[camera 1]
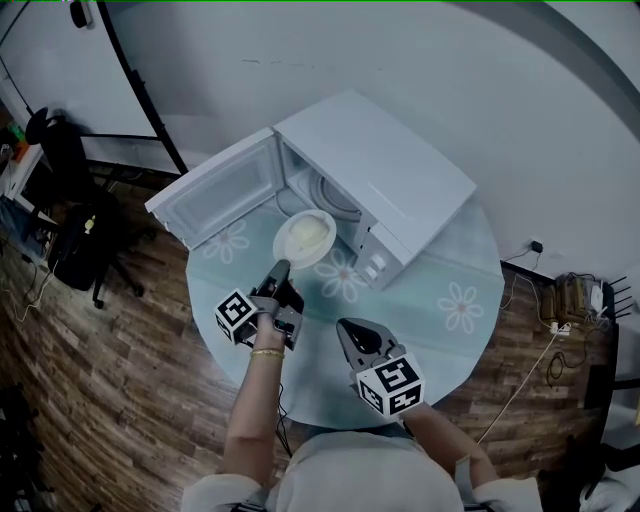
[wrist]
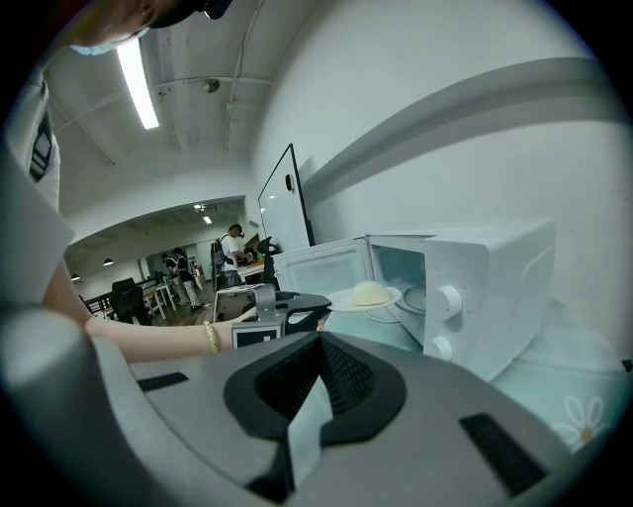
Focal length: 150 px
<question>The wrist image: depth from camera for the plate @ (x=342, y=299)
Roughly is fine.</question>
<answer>30 cm</answer>
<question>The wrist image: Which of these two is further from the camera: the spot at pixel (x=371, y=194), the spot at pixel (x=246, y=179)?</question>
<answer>the spot at pixel (x=246, y=179)</answer>
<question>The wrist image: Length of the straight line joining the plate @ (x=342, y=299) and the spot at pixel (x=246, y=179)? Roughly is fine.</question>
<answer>322 cm</answer>
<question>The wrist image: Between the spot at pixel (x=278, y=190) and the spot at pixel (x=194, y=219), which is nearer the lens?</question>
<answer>the spot at pixel (x=278, y=190)</answer>
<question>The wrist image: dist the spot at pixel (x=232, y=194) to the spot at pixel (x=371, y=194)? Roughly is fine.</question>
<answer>270 cm</answer>
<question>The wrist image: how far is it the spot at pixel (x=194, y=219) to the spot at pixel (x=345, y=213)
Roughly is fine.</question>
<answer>519 cm</answer>
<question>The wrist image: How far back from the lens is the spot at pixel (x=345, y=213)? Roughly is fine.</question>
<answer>110 cm</answer>
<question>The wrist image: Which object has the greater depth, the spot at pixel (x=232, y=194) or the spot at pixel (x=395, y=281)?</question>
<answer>the spot at pixel (x=232, y=194)</answer>
